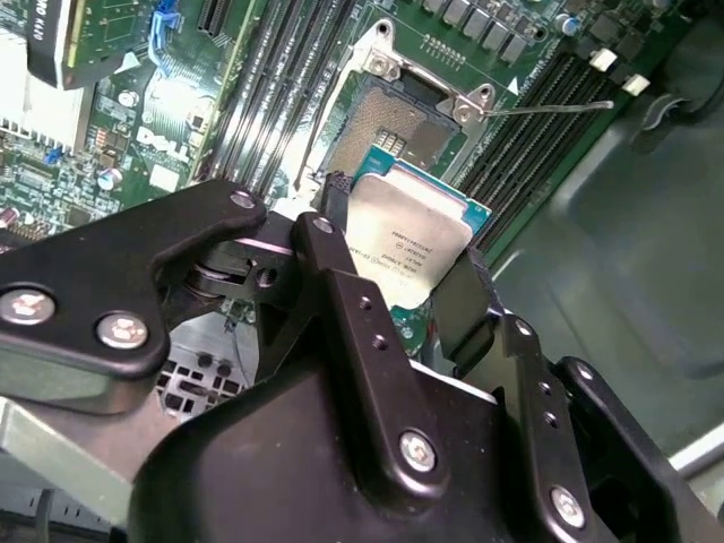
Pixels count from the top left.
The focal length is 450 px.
the cpu at (414,242) distance from viewpoint = 5.8 inches.
Euclidean distance the cpu at (414,242) to pixel (487,177) = 4.1 inches.
depth reading for pixel (455,221) = 5.7 inches.
viewer distance to pixel (698,252) = 6.2 inches.
closer to camera (pixel (487,177) vs pixel (165,343)) = Pixel (165,343).
